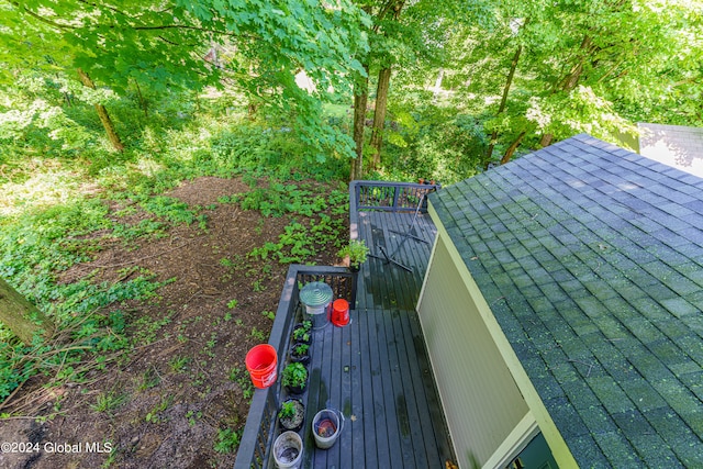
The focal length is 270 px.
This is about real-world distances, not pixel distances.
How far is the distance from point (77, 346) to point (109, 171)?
23.5 ft

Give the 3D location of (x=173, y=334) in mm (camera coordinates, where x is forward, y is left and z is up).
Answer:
(4676, 3136, -1756)

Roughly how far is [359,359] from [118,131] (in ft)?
42.7

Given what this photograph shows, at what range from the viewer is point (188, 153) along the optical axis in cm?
1063

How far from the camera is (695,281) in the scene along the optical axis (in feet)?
6.26

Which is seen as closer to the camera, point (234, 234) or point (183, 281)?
point (183, 281)

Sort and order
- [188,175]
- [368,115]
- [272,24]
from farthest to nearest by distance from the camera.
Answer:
1. [368,115]
2. [188,175]
3. [272,24]

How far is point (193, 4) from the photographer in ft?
8.48

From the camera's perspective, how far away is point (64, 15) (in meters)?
3.45

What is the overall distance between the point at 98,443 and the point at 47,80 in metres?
11.1

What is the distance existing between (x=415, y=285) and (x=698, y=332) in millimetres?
3939

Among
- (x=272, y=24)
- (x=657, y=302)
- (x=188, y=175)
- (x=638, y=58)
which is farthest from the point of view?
(x=188, y=175)

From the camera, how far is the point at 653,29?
230 inches

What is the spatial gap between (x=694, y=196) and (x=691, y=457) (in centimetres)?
264

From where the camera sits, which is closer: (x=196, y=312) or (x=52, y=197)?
(x=196, y=312)

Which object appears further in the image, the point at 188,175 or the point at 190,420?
the point at 188,175

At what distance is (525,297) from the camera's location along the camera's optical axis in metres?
2.28

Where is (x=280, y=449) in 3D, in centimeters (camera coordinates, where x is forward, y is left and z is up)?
(291, 78, -236)

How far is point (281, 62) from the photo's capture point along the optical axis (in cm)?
345

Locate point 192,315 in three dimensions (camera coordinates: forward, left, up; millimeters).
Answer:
(5020, 2994, -1533)

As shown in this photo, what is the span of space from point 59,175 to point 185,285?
7.07 m

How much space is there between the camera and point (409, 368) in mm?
4055

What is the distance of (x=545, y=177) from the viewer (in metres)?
3.65
